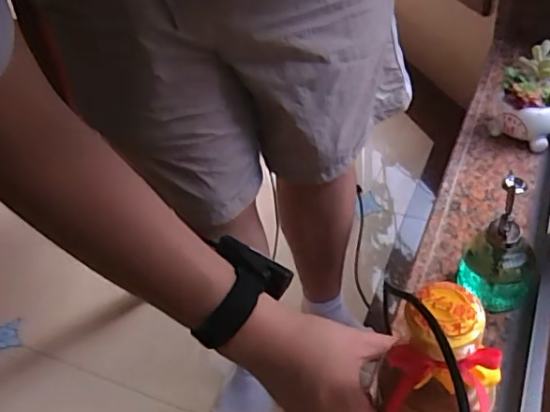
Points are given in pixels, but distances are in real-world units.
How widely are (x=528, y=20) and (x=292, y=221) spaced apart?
50.4 centimetres

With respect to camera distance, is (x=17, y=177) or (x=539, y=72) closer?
(x=17, y=177)

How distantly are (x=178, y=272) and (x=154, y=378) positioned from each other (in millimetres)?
734

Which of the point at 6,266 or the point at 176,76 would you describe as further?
the point at 6,266

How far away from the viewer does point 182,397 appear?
3.387 feet

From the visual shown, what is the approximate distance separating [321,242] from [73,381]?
0.61 meters

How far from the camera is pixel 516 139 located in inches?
30.48

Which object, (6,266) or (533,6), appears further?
(6,266)

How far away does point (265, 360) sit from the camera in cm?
41.5

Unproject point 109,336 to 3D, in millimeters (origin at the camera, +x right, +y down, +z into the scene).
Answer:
(-336, 265, 1141)

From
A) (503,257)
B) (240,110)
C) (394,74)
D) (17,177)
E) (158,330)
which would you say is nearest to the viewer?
(17,177)

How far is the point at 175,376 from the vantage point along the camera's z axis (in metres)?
1.05

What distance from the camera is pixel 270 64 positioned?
585 millimetres

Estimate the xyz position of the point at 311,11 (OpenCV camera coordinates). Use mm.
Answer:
(37, -195, 554)

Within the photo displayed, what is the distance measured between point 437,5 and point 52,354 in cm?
114.0

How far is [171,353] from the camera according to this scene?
1074mm

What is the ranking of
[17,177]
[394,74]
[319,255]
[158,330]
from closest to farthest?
1. [17,177]
2. [394,74]
3. [319,255]
4. [158,330]

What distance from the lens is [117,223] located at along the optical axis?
15.69 inches

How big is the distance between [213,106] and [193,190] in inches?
4.20

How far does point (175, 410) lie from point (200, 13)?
755 millimetres

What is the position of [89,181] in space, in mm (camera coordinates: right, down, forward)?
(-129, -17, 391)

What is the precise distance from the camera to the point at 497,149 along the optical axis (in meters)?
0.77

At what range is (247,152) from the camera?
667mm
